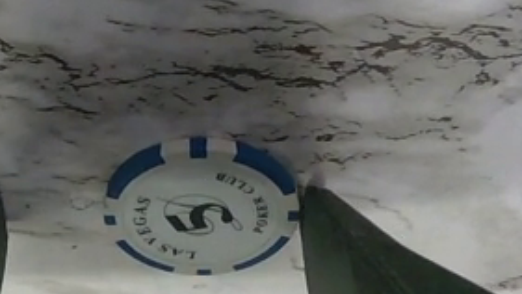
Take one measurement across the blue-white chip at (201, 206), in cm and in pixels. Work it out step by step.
Physical span ≈ 3.8 cm
Edge pixels: (106, 206), (298, 206)
Span in the image = 298 - 106 = 192 px
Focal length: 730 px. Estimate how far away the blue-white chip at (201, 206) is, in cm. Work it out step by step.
Distance = focal length * physical span / span in the image = 730 * 3.8 / 192 = 14.4 cm
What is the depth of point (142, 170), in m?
0.14
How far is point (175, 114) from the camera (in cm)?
13.4
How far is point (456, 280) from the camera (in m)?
0.10
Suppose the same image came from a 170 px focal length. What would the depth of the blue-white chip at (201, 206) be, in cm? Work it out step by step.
Distance = focal length * physical span / span in the image = 170 * 3.8 / 192 = 3.4 cm
